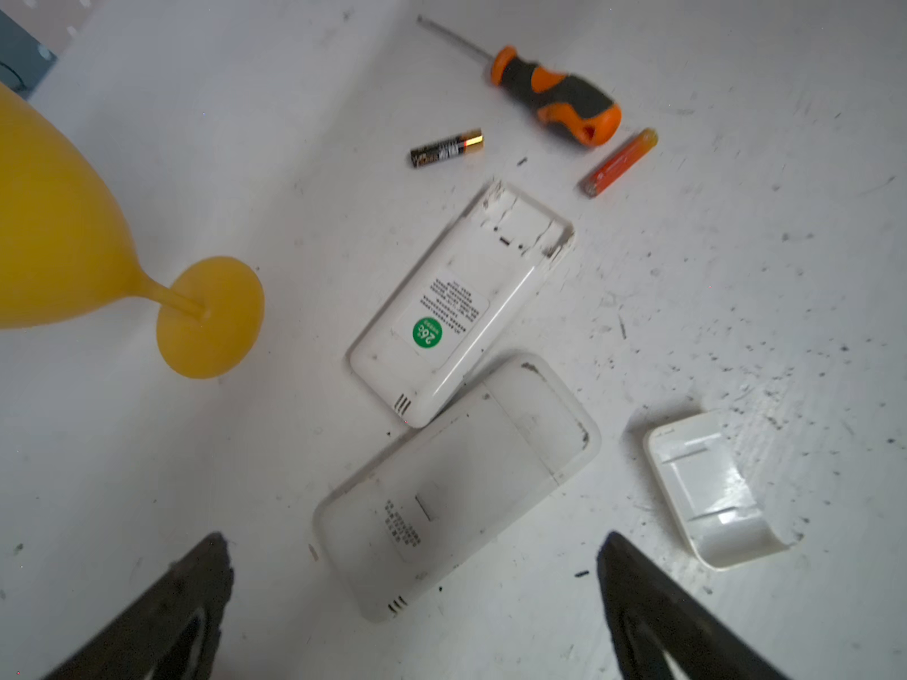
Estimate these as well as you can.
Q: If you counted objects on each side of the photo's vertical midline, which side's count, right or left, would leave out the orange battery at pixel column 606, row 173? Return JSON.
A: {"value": "left"}
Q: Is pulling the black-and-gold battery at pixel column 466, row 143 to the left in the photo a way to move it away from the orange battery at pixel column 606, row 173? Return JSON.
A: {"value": "yes"}
